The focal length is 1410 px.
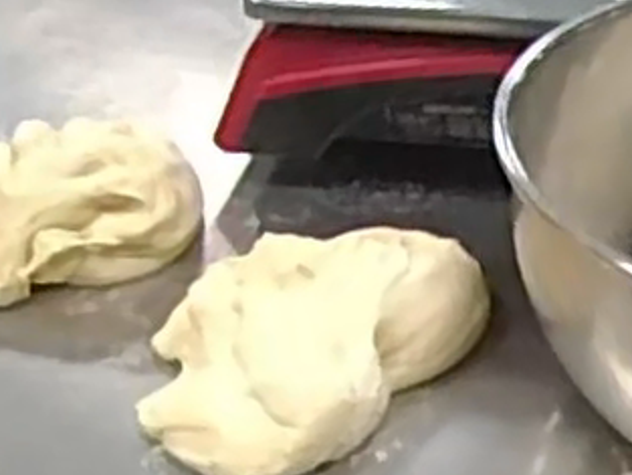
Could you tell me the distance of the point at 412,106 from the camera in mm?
644

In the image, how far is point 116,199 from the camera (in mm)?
620

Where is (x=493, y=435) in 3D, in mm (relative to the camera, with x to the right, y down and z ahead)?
(68, 76, 546)

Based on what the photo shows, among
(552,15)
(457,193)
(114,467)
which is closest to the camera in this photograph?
(114,467)

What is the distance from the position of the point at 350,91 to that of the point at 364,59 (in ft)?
0.063

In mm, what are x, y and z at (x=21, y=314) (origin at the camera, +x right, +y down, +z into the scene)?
(-132, 34, 627)

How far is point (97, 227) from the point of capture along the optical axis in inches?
24.52

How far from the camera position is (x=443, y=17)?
24.08 inches

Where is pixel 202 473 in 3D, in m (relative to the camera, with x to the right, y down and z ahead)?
(-0.042, 0.088, 0.526)

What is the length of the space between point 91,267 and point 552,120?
0.707ft

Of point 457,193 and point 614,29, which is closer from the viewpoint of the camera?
point 614,29

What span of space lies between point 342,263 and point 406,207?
0.119 metres

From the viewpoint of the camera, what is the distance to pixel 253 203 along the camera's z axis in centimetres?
67.5

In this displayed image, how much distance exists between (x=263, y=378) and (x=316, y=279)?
0.047m

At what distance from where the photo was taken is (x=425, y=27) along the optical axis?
2.019 feet

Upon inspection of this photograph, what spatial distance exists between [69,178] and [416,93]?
0.161 meters

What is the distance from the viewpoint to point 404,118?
0.652 m

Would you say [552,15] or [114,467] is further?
[552,15]

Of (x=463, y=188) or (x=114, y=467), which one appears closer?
(x=114, y=467)

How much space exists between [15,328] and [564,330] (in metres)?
0.249

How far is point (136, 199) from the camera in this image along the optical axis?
0.619 meters

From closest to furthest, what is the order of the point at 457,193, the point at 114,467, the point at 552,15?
the point at 114,467
the point at 552,15
the point at 457,193

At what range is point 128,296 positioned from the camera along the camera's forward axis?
625 mm
